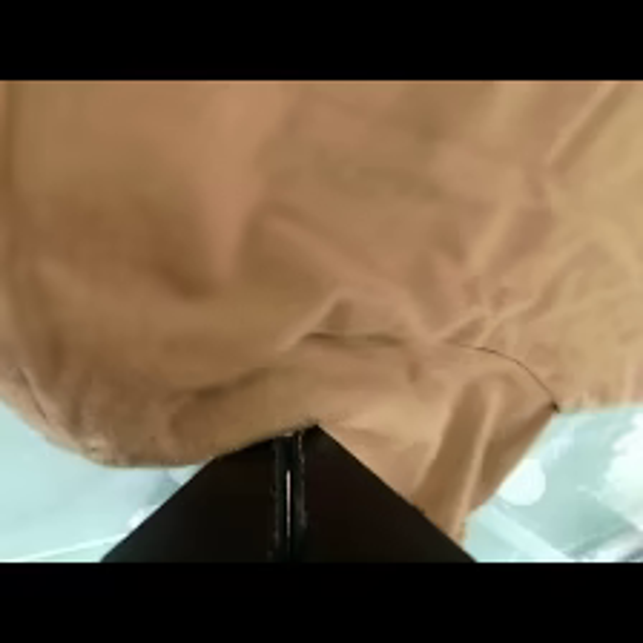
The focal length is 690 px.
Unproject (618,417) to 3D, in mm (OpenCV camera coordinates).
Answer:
(178, 48, 384)

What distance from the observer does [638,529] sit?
54.3 cm

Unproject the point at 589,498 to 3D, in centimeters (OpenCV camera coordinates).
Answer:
(18.3, 10.4, 43.4)

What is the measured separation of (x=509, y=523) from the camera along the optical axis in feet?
1.25

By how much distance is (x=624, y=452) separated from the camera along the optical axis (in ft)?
1.39

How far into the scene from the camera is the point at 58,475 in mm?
174

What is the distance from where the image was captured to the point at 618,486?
0.45 m

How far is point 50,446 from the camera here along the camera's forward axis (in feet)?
0.55

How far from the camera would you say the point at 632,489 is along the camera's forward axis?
47.5cm

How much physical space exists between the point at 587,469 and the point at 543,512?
36 millimetres

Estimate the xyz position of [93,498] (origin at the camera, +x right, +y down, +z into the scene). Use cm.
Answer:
(-5.5, 4.4, 18.5)

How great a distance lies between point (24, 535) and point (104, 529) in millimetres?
23

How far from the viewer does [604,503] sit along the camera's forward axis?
1.499ft

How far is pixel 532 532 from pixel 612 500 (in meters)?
0.09

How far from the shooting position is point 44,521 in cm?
18.0
